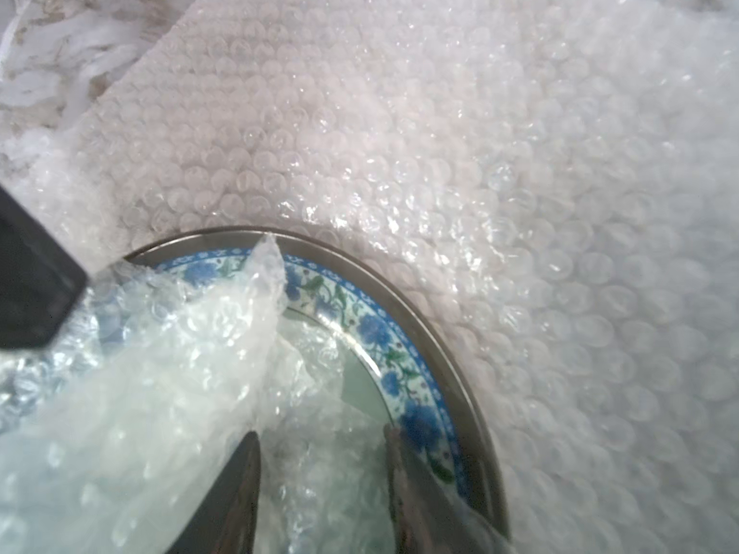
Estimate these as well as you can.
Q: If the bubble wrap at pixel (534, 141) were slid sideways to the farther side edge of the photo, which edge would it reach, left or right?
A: Left.
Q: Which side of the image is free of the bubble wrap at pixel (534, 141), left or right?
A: Left.
